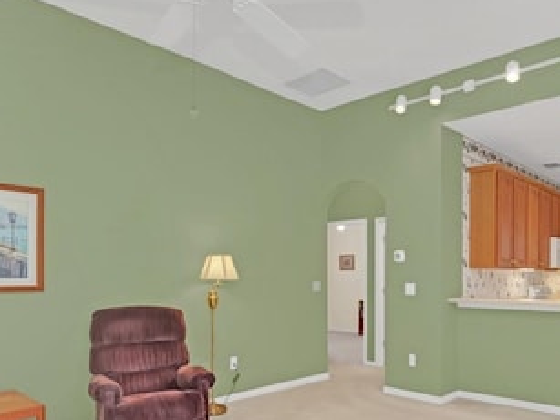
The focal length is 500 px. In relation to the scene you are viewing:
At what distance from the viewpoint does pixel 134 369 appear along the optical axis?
12.6 ft

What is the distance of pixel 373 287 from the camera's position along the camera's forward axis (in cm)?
700

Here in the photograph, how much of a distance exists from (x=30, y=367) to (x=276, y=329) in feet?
7.79

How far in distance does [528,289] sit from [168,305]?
178 inches

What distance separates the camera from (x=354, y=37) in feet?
13.9

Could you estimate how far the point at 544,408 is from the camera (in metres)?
4.20

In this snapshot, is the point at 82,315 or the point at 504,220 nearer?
the point at 82,315

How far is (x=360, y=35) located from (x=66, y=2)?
2206 millimetres

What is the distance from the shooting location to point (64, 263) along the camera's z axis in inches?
161

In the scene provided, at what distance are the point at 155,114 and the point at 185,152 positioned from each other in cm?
41

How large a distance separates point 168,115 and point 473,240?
3258mm

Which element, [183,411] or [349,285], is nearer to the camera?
[183,411]

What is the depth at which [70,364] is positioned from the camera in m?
4.02

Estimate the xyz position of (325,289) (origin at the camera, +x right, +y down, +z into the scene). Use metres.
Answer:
(0.58, 0.97, 6.00)

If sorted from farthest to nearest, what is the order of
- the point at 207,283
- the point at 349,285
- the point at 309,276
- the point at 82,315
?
the point at 349,285 → the point at 309,276 → the point at 207,283 → the point at 82,315

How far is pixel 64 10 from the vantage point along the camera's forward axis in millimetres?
4273

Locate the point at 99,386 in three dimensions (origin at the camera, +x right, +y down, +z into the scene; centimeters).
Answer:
(-116, 117, 341)

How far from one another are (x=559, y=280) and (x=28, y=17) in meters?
7.07

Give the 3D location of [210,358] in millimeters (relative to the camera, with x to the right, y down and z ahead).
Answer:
(-639, 1447, 4883)

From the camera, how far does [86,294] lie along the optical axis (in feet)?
13.7

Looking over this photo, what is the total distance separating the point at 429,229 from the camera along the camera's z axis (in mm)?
4909

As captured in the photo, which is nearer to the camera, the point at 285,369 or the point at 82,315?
the point at 82,315

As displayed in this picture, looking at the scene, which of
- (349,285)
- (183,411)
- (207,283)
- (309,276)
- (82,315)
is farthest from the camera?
(349,285)
